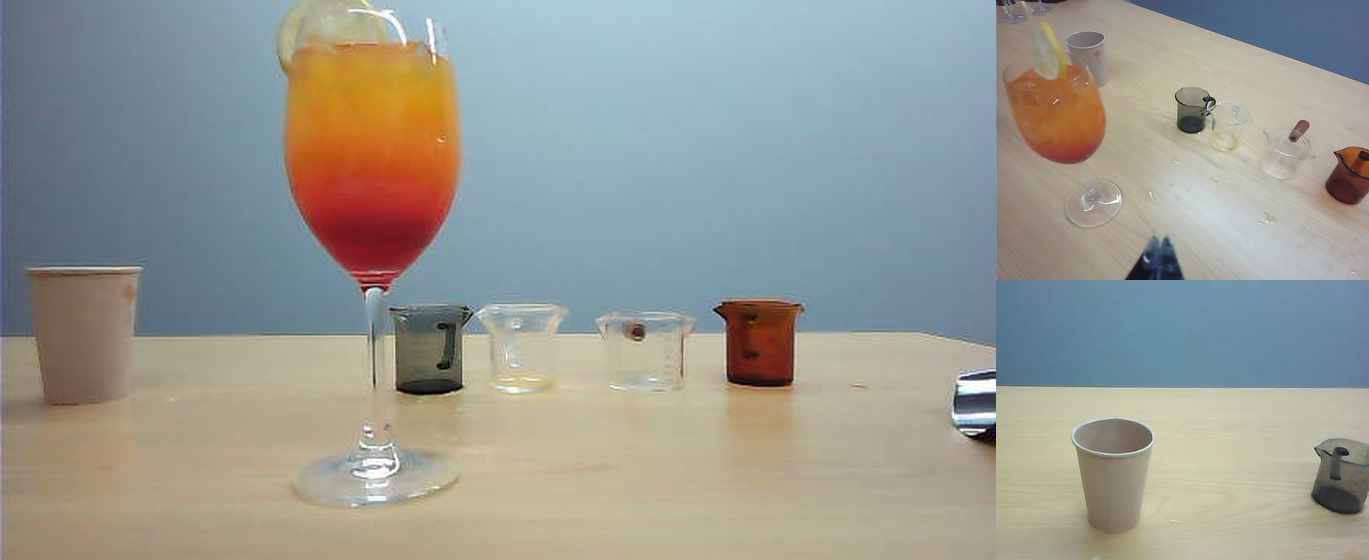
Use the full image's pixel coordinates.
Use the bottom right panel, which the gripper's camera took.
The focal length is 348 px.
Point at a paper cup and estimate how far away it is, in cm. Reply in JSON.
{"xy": [1112, 474], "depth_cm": 29.6}
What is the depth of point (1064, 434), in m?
0.526
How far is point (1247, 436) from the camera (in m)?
0.524
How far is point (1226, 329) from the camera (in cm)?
67.6
